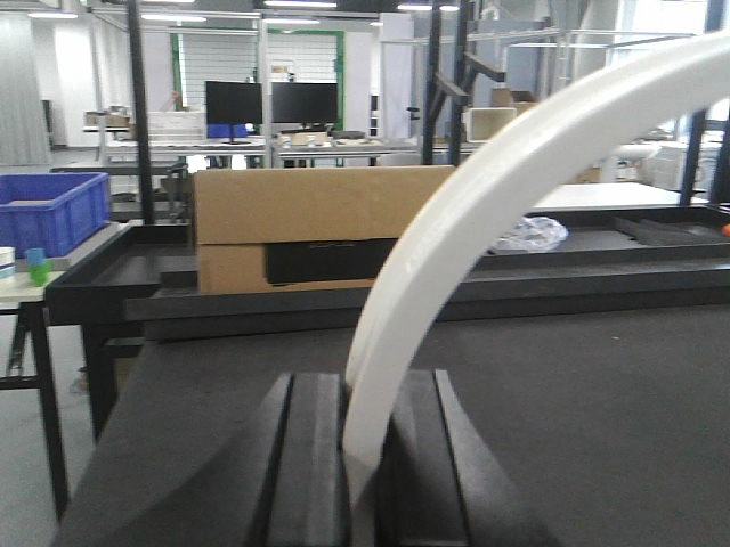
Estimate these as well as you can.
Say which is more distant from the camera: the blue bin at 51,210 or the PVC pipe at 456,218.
The blue bin
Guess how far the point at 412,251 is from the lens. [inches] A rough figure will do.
3 in
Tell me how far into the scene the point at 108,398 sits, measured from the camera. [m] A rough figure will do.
1.44 m
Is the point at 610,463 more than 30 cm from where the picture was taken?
Yes
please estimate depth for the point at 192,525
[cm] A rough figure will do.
7 cm
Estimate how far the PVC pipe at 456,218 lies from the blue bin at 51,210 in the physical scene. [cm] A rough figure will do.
152 cm
